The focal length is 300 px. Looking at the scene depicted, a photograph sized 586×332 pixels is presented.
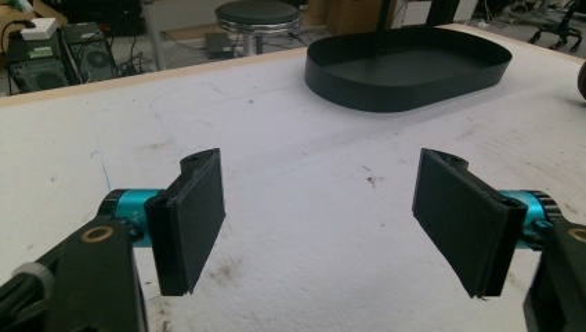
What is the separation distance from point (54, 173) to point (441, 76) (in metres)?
0.434

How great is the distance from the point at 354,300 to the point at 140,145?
207 millimetres

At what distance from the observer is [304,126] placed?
0.287 meters

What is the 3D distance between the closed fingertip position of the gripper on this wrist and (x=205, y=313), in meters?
0.093

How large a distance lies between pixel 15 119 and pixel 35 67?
1153 millimetres

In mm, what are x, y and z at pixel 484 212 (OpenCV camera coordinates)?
(47, 11, 73)

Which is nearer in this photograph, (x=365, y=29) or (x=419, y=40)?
(x=419, y=40)

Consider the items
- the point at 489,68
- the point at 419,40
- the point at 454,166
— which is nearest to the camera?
the point at 454,166

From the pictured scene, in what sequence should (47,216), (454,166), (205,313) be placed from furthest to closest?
(47,216)
(205,313)
(454,166)

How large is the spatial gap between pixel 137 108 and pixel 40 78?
1.202 metres

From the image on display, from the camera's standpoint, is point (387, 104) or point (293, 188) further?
point (387, 104)

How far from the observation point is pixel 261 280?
0.543 ft

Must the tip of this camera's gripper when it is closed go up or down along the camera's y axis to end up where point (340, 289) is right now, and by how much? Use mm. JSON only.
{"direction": "down", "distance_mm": 60}

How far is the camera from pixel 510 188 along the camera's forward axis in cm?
23.3

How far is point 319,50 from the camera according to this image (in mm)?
389

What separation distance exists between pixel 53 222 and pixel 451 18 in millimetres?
1649

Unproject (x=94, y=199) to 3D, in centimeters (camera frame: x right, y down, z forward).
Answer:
(-13.6, 2.3, 20.4)

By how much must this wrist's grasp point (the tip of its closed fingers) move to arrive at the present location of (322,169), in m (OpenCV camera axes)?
(0.014, -0.005, 0.126)

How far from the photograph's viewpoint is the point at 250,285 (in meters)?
0.163

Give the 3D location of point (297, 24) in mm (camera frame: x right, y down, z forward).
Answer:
(17, -536, 1130)

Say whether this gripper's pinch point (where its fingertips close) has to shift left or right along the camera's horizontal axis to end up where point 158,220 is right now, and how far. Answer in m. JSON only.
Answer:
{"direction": "left", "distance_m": 0.042}

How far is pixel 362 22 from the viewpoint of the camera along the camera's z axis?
260.7cm

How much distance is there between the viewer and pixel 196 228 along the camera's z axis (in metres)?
0.082

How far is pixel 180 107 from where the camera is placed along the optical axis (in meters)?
0.305

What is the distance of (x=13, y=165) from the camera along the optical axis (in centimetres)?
22.7

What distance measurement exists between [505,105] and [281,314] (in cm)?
34.5

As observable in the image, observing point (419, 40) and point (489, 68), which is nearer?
point (489, 68)
